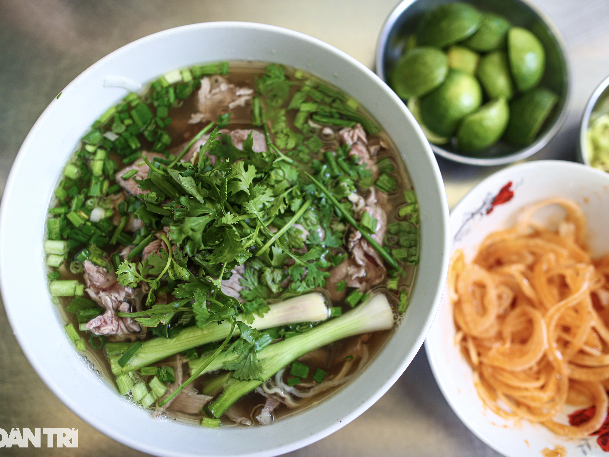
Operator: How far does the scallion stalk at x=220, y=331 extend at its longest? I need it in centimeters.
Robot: 8.0 centimetres.
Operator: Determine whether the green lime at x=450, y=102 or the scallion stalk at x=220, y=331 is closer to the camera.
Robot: The scallion stalk.
